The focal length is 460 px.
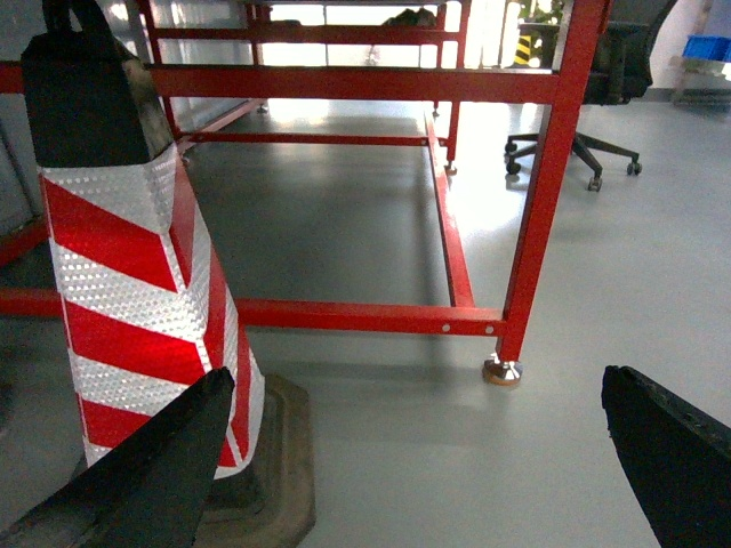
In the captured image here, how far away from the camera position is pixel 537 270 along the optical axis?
776 mm

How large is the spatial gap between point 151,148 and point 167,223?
74 millimetres

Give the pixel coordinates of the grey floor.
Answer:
[388,468]

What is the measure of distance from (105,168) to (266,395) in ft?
1.621

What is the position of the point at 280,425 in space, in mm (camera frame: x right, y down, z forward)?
(-158, 240, 769)

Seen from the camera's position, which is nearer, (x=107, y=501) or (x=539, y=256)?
(x=107, y=501)

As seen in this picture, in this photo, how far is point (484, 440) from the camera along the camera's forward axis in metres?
0.790

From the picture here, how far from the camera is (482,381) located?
0.913 m

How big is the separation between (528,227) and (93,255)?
0.599 meters

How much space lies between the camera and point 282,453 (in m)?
0.727

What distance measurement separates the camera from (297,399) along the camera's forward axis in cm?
82.6

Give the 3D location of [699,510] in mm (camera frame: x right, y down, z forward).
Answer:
(54, 38, 76)

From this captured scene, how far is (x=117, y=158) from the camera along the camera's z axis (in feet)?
1.430

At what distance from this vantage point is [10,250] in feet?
3.616

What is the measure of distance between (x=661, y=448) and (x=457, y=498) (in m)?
0.687

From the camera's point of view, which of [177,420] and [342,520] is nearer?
[177,420]

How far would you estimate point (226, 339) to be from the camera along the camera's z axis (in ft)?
1.972
